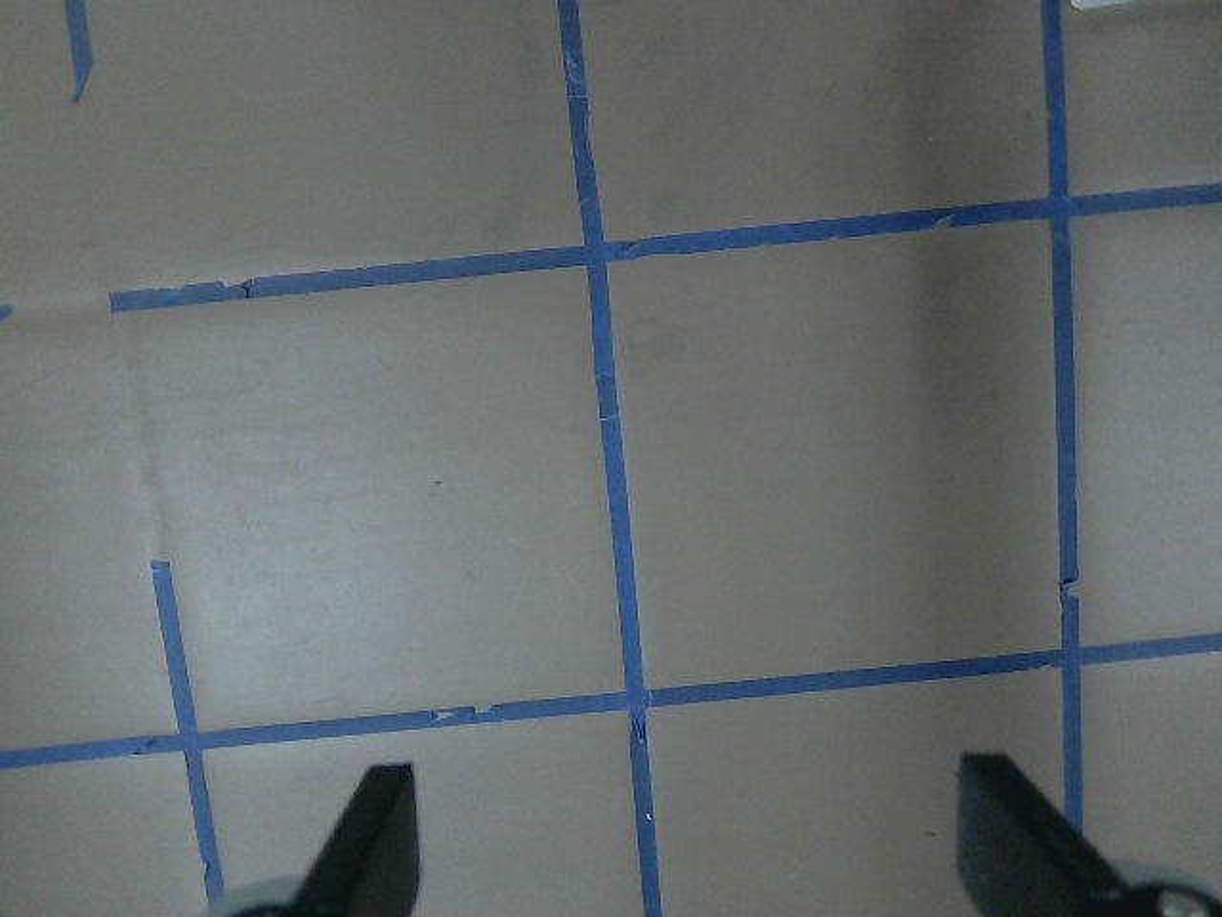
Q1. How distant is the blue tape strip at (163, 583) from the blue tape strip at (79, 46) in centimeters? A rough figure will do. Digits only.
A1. 27

